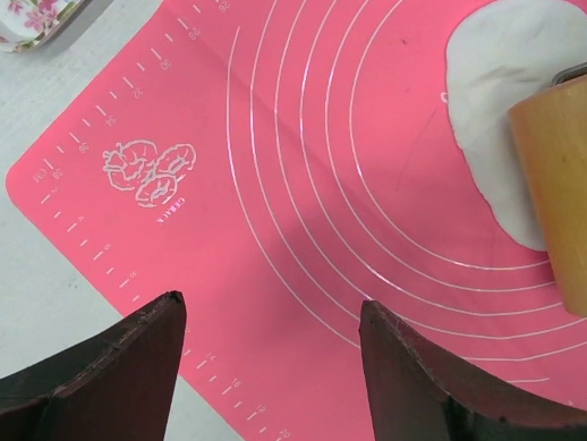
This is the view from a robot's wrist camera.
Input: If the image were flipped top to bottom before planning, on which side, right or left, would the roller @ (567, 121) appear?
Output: right
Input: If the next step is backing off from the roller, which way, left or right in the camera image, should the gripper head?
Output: left
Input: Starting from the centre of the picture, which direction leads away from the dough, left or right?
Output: left
